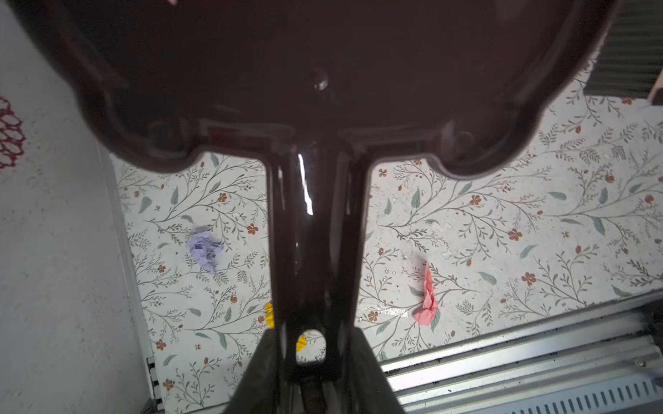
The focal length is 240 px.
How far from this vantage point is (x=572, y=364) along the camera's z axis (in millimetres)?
381

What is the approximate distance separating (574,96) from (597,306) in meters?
0.29

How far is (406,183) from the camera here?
0.40m

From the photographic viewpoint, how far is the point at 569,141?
395 millimetres

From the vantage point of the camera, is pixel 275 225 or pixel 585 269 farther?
pixel 585 269

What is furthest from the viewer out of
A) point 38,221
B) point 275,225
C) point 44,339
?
point 38,221

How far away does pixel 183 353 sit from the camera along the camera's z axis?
400 millimetres

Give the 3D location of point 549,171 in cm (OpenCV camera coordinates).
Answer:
(32.9, -5.1, 39.5)

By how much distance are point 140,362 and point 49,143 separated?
0.42 m

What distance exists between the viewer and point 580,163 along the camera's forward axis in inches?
15.49

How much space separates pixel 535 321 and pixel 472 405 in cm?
15.1

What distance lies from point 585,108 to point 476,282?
0.975 ft

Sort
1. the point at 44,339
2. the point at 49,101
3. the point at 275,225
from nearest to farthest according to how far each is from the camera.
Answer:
the point at 275,225, the point at 44,339, the point at 49,101

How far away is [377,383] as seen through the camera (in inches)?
2.55

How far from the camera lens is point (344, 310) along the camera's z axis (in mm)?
84

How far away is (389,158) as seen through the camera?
76 mm

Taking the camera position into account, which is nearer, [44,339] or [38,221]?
[44,339]

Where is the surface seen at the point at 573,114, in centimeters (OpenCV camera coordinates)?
(36.5, -13.2, 39.7)

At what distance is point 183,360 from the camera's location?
1.311 ft

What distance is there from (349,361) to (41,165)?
1.924 ft

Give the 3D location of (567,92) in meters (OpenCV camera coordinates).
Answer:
(0.359, -0.165, 0.399)

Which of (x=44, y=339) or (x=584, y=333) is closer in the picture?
(x=44, y=339)

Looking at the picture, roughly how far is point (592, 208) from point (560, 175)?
0.203ft
